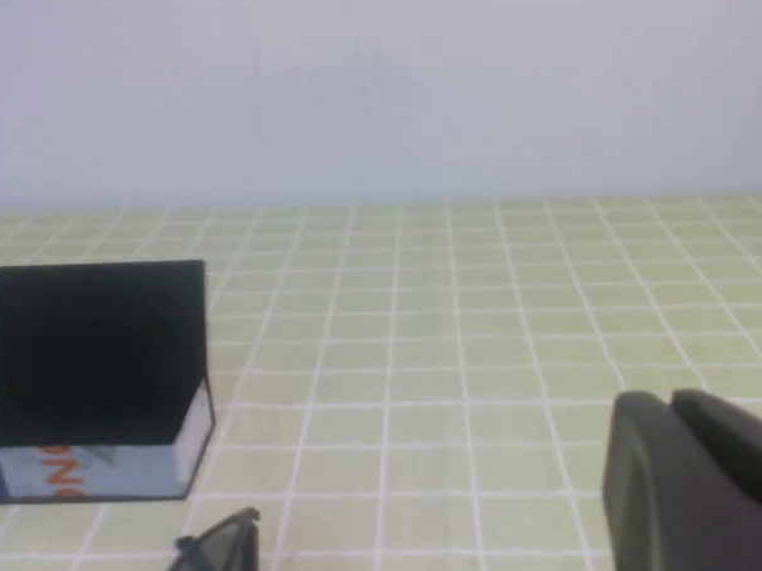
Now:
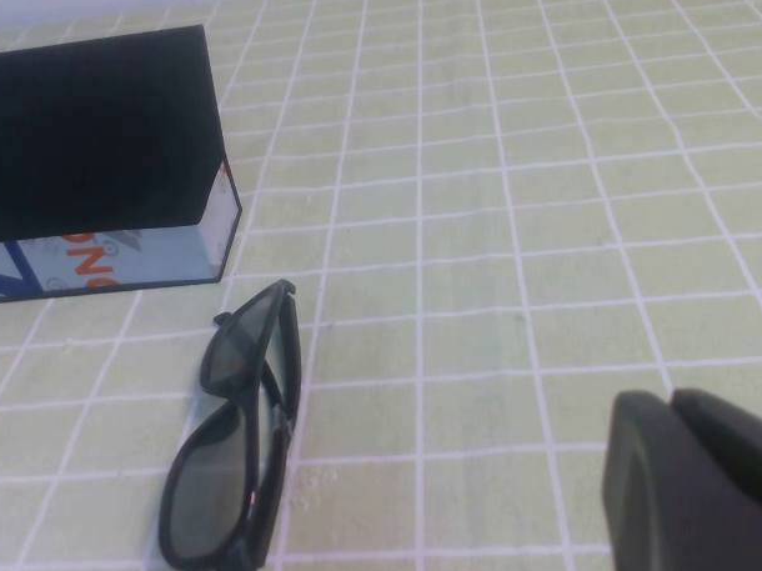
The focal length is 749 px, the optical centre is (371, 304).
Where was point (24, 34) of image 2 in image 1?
[27, 223]
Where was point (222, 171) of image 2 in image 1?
[202, 388]
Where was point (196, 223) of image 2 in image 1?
[171, 442]
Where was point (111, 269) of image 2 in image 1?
[82, 480]
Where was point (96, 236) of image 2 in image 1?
[73, 449]
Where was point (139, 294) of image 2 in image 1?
[104, 507]
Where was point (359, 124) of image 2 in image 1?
[334, 344]
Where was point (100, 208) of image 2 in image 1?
[81, 419]
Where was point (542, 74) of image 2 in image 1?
[504, 311]
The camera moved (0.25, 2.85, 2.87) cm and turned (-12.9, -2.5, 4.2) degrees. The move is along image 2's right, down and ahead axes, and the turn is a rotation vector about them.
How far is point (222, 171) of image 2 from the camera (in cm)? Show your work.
Match in image 1: (202, 388)
Lens distortion: small
Corrected for the turn = (202, 388) rotated by (12.9, 2.5, -4.2) degrees = (237, 230)
Shift in y = 230 - 171 = 59 px
Pixels from centre = 230 - 304 = -74 px
Depth = (focal length * move down - pixels from centre * move ahead) / shift = (749 * 2.85 - (-74) * 2.87) / 59 = (2134.65 - (-212.38)) / 59 = 2347.03 / 59 = 39.8 cm
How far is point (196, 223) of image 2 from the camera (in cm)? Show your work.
Match in image 1: (171, 442)
Lens distortion: small
Corrected for the turn = (171, 442) rotated by (12.9, 2.5, -4.2) degrees = (213, 284)
Shift in y = 284 - 223 = 61 px
Pixels from centre = 284 - 304 = -20 px
Depth = (focal length * move down - pixels from centre * move ahead) / shift = (749 * 2.85 - (-20) * 2.87) / 61 = (2134.65 - (-57.4)) / 61 = 2192.05 / 61 = 35.9 cm
